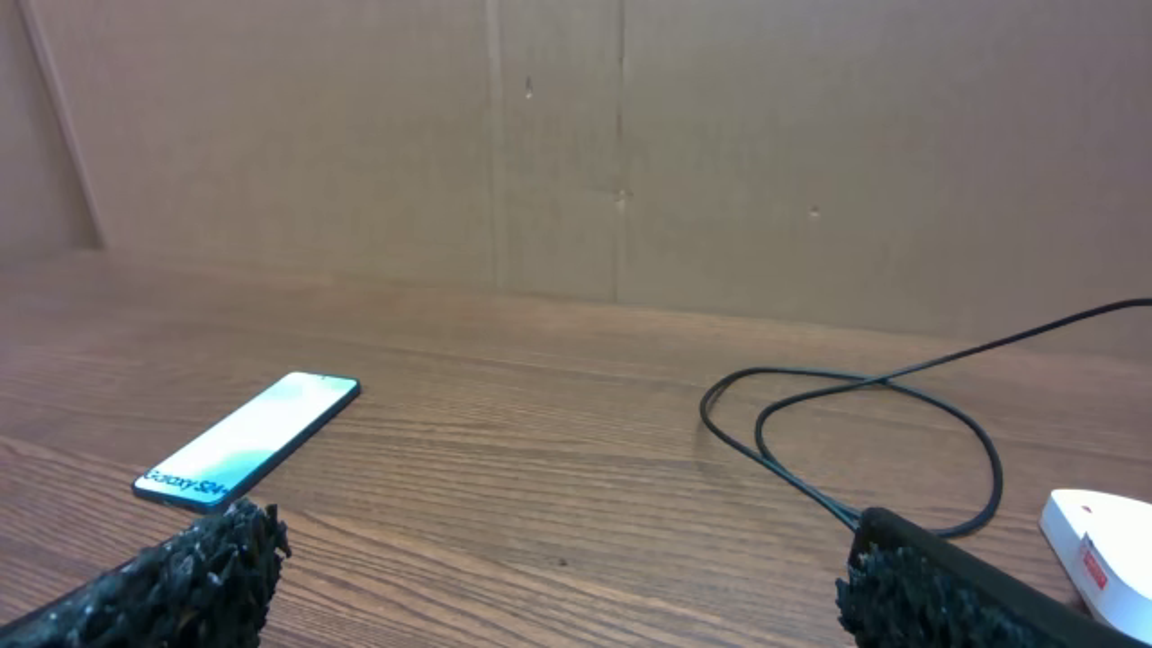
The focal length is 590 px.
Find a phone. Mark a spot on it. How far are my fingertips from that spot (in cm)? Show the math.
Where the fingertips would meet: at (569, 535), depth ≈ 9.5 cm
Phone: at (218, 467), depth ≈ 39.9 cm
Forward = object depth − fingertip depth = 39.9 − 9.5 = 30.4 cm
Right of the fingertips ≈ -24.2 cm
Down from the fingertips ≈ 6.6 cm
Distance = √(forward² + right² + down²) = √(30.4² + (-24.2)² + 6.6²) = 39.4 cm
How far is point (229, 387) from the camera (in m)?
0.51
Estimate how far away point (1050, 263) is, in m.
0.52
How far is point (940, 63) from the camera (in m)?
0.49
